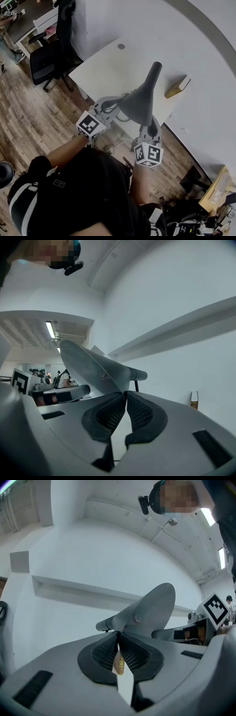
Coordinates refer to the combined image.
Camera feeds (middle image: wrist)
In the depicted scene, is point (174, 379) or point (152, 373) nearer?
point (174, 379)

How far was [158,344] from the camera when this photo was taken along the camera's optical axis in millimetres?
566

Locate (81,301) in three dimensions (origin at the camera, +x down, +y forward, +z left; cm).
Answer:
(-106.5, 107.6, 74.1)

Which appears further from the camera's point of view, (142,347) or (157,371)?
(142,347)

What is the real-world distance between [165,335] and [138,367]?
428 mm

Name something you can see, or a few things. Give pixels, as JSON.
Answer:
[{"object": "book", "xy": [195, 400]}, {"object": "lamp shade", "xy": [91, 365]}]

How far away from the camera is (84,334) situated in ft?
10.440

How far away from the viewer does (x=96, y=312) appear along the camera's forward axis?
1209 millimetres

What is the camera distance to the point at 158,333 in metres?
0.521

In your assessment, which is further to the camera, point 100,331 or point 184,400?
point 100,331

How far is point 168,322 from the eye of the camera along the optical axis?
358mm

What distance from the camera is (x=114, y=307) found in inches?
36.98

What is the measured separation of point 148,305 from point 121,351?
26.03 inches

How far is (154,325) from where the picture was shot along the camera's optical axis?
43.9 centimetres

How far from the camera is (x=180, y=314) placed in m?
0.281

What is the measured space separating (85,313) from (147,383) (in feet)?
4.777

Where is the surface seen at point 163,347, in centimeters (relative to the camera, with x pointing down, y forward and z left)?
(-9.6, 52.6, -39.3)

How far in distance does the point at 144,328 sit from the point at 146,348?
0.740 ft
